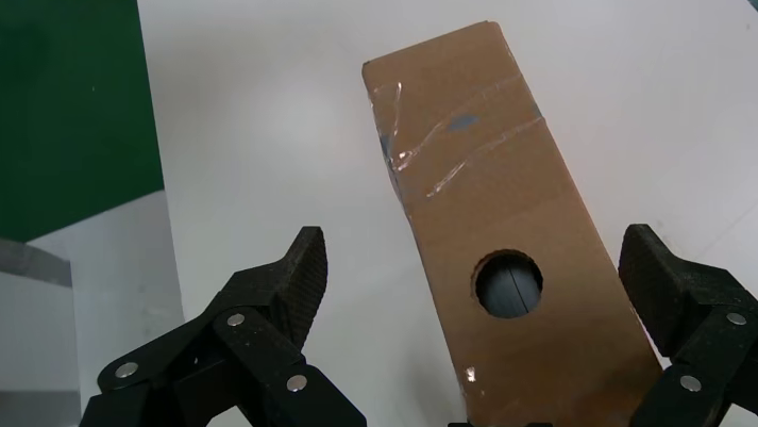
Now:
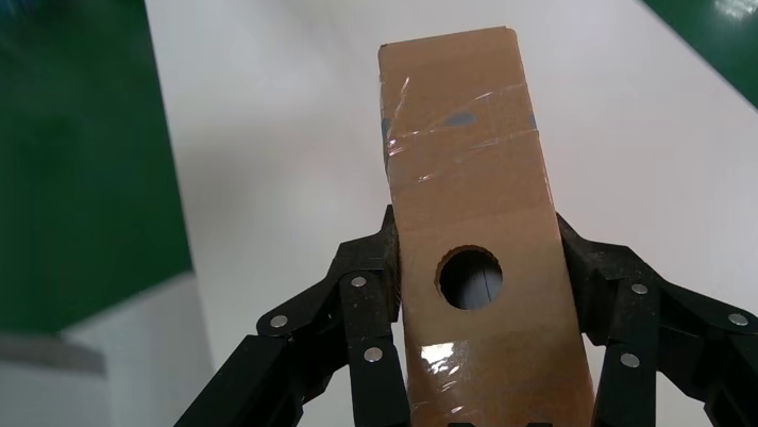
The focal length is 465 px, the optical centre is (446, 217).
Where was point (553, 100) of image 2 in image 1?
[568, 2]
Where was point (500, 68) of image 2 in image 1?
moved
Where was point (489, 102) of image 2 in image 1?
moved
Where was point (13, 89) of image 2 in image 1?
out of view
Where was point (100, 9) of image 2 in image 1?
out of view
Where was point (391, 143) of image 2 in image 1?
moved
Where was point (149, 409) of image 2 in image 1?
[116, 317]
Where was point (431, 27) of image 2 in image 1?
out of view
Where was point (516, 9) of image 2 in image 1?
out of view
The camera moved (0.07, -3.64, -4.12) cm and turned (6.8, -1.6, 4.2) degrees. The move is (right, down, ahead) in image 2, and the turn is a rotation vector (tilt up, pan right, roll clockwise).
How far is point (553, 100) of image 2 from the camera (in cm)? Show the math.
In image 1: (568, 2)
Lens distortion: small
Corrected for the turn = (568, 2) rotated by (-6.8, 1.6, -4.2) degrees = (562, 56)
Disparity in y = 56 - 100 = -44 px
Pixels from centre = 56 - 217 = -161 px
Depth = (focal length * move down - pixels from centre * move ahead) / disparity = (465 * (-3.64) - (-161) * (-4.12)) / (-44) = (-1692.6 - 663.32) / (-44) = -2355.92 / (-44) = 53.5 cm
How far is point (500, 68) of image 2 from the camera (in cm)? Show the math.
In image 1: it moved, so can't triangulate
Depth ~ 16.3 cm
